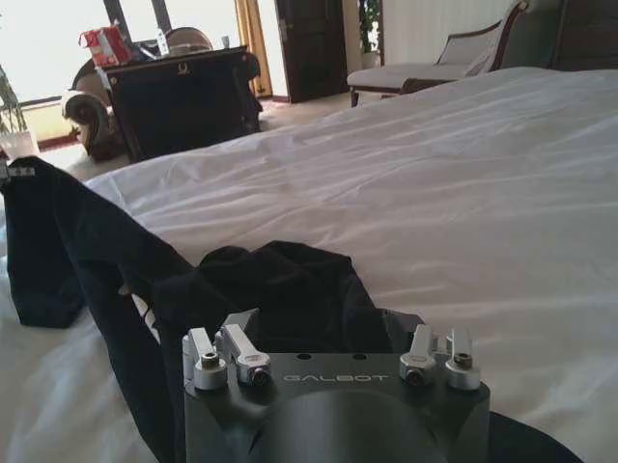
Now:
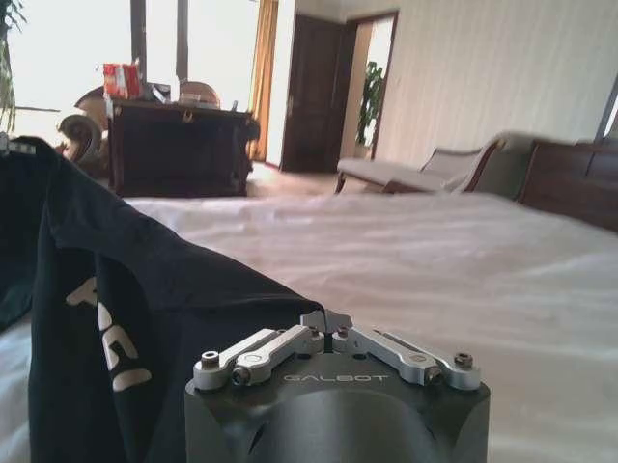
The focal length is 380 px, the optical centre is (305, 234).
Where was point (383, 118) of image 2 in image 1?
[385, 16]
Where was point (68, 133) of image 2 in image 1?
[75, 117]
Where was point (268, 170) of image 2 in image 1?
[278, 104]
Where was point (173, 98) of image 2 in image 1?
[163, 52]
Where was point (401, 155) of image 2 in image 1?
[412, 52]
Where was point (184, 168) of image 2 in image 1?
[195, 122]
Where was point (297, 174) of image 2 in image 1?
[308, 102]
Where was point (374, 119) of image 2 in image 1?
[375, 20]
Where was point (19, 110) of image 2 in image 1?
[24, 106]
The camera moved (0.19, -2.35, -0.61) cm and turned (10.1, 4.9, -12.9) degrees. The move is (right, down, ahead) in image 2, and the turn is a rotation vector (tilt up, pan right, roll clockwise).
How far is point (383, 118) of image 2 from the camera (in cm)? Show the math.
In image 1: (385, 16)
Lens distortion: small
With the camera's turn undone = (385, 16) rotated by (-10.1, -4.9, 12.9) degrees = (382, 117)
Disparity in x = 382 − 383 = -1 px, too small to triangulate
Estimated depth ≈ 443.5 cm
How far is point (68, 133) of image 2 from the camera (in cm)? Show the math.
In image 1: (75, 117)
Lens distortion: small
With the camera's turn undone = (75, 117) rotated by (-10.1, -4.9, 12.9) degrees = (67, 131)
Disparity in y = 131 − 133 = -2 px, too small to triangulate
Estimated depth ≈ 342.7 cm
